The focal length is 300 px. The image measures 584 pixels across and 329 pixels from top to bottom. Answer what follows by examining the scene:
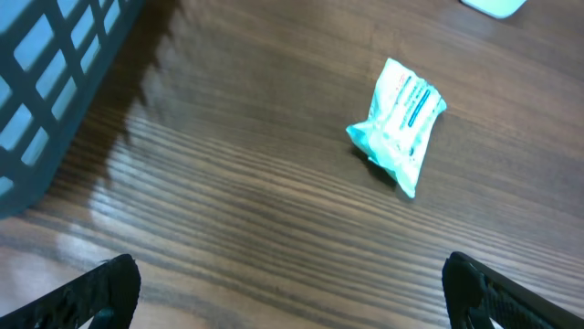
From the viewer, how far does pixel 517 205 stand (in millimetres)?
306

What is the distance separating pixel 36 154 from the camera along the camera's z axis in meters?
0.165

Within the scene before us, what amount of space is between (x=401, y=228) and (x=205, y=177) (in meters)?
0.172

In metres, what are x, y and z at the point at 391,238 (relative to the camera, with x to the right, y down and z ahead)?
(0.084, 0.064, 0.254)

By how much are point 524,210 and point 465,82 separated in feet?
0.534

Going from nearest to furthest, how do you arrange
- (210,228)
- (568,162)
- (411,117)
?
(210,228) → (411,117) → (568,162)

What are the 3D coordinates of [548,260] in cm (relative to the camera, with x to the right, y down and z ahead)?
(25.2, 9.3, 28.8)

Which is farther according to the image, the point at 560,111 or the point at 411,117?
the point at 560,111

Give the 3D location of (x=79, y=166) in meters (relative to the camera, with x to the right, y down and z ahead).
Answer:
(-0.155, 0.001, 0.214)

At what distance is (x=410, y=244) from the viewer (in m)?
0.256

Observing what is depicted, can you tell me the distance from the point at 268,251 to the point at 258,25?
0.766 feet

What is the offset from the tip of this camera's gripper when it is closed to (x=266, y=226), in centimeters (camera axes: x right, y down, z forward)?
(-1.9, 1.4, 13.6)

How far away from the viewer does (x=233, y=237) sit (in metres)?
0.222

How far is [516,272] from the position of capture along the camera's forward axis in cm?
27.2

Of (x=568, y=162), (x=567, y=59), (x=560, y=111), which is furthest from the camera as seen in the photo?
(x=567, y=59)

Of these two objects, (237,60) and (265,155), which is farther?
(237,60)

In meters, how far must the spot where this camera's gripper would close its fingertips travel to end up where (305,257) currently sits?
0.140

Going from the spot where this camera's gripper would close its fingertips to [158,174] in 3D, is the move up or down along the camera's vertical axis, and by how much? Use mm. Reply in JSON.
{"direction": "up", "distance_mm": 27}

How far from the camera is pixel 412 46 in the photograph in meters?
0.366

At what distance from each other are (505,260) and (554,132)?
0.209m

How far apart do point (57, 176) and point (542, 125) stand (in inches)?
20.13

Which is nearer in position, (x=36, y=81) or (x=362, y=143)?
(x=36, y=81)

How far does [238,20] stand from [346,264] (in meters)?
0.262

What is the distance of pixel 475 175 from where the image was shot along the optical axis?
0.308m

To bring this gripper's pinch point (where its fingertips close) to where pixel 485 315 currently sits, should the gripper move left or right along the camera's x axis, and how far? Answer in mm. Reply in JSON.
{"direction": "right", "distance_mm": 50}

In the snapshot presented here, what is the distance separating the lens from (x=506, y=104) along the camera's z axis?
368 millimetres

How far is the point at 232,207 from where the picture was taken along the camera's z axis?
0.755ft
